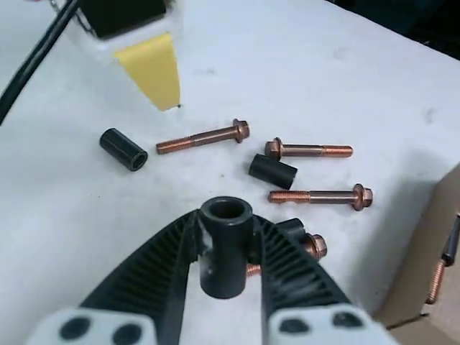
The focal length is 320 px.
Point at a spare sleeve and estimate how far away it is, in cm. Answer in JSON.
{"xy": [123, 149], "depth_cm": 22.9}
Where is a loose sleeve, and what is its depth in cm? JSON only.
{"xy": [273, 171], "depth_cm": 23.4}
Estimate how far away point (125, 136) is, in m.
0.240
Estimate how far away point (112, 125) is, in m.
0.260
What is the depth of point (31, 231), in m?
0.203
